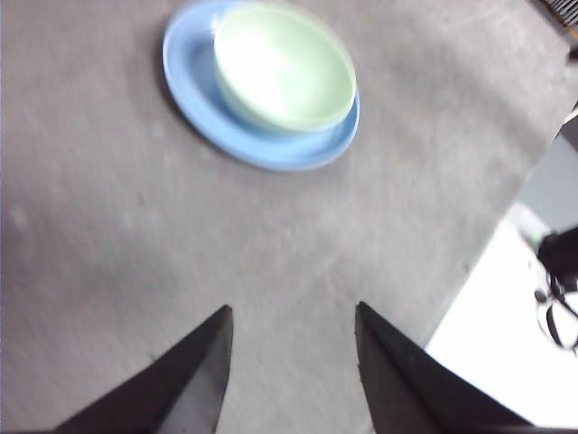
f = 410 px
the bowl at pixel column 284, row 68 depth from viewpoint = 0.441 m
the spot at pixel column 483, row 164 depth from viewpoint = 0.528 m
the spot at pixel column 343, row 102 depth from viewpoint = 0.391 m
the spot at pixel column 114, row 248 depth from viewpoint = 0.299 m
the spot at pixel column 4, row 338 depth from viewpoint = 0.251 m
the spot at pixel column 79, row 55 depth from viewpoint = 0.352 m
